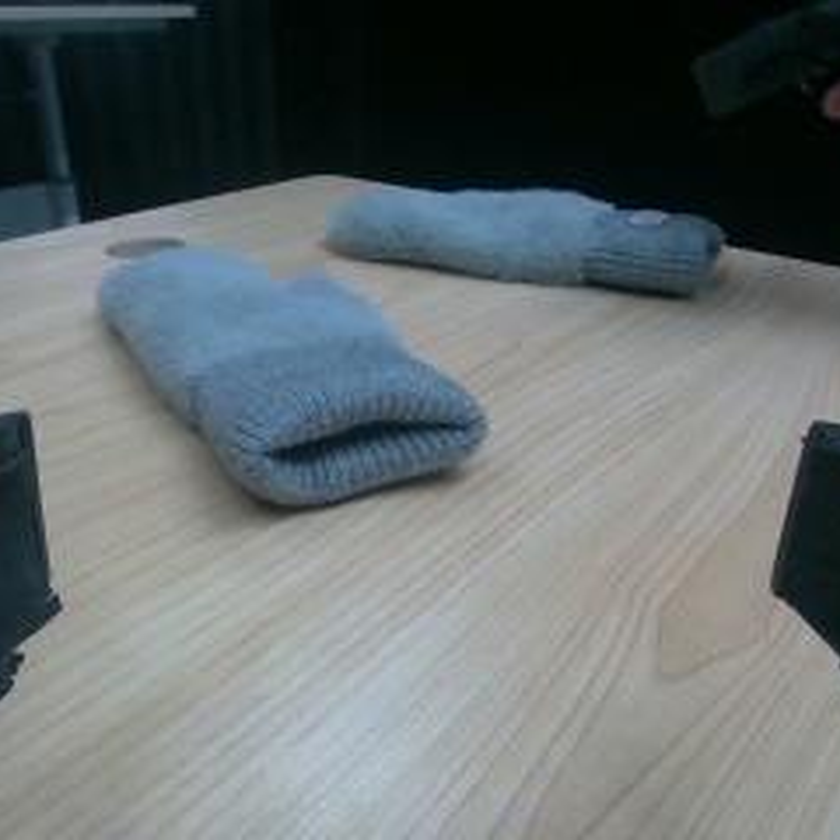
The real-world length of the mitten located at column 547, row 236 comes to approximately 211 millimeters.
